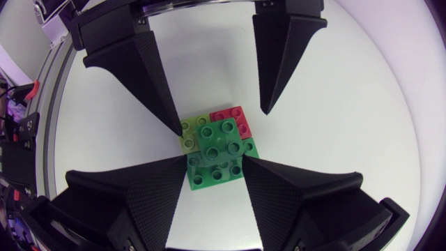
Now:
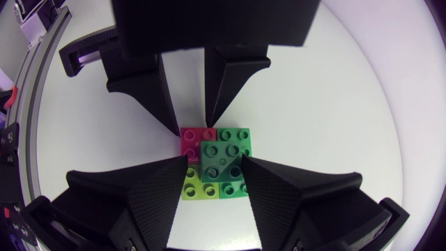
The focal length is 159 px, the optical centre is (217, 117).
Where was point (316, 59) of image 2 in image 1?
[333, 57]
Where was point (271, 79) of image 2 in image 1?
hidden
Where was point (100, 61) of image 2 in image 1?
hidden
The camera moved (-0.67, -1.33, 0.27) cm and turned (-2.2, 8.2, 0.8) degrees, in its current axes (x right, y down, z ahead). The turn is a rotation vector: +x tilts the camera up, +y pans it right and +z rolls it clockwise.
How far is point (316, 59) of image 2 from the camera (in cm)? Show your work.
Same point in image 1: (333, 57)
Lens distortion: too large to triangulate
Depth by eye ≈ 24.1 cm
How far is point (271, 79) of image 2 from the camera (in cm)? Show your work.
Same point in image 1: hidden, so can't triangulate
Depth by eye ≈ 19.8 cm
